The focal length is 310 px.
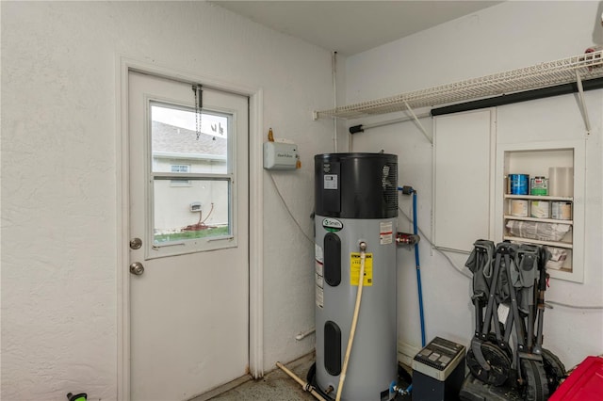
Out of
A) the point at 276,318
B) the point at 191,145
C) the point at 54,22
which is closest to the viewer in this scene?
the point at 54,22

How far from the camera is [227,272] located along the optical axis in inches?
87.4

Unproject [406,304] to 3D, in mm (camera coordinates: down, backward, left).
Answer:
(845, -2529, -853)

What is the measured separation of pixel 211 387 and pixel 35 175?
169cm

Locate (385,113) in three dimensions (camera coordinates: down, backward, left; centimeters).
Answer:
(-73, -260, -70)

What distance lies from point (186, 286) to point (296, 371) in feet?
3.68

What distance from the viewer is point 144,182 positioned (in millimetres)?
1824

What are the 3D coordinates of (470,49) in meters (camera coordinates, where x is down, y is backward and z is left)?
(-1.03, -2.12, -1.15)

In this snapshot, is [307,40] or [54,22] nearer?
[54,22]

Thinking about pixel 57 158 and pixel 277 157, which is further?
pixel 277 157

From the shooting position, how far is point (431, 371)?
5.46ft

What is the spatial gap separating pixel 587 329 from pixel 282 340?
192 cm

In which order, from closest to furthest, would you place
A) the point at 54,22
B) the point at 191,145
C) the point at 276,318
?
the point at 54,22, the point at 191,145, the point at 276,318

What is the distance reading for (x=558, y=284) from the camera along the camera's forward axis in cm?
179

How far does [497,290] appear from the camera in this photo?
161 centimetres

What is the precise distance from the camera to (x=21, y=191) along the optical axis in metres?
1.43

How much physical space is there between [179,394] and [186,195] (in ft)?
4.22

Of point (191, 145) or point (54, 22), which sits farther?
point (191, 145)

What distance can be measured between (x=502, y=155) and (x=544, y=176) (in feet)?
0.82

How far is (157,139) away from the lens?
1901 millimetres

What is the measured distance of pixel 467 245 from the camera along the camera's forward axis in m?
2.13

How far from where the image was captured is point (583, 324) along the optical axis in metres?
1.72

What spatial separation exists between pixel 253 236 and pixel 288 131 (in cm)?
87
